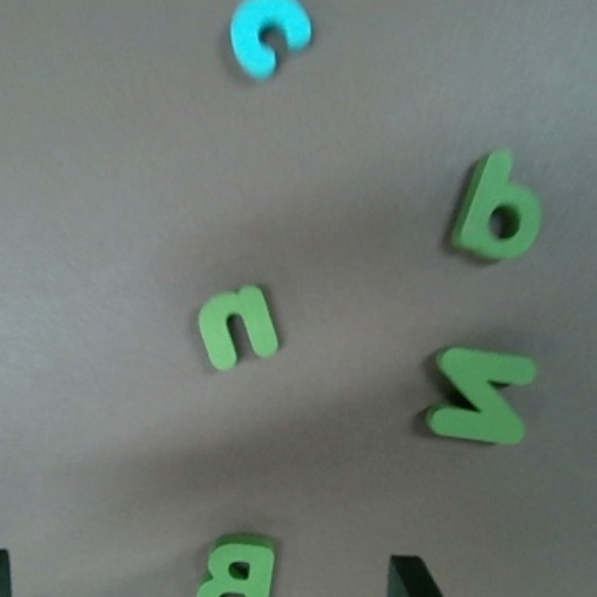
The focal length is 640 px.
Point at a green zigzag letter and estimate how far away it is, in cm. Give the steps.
Pixel: (475, 371)
Opposite edges: (473, 439), (487, 352)
Apparent size = sqrt((487 - 473)**2 + (439 - 352)**2) = 88 px
Physical size ~ 3.0 cm
Distance = focal length * physical size / apparent size = 640 * 3.0 / 88 = 21.8 cm
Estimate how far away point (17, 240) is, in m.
0.216
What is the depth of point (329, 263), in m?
0.217
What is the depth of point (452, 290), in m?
0.218
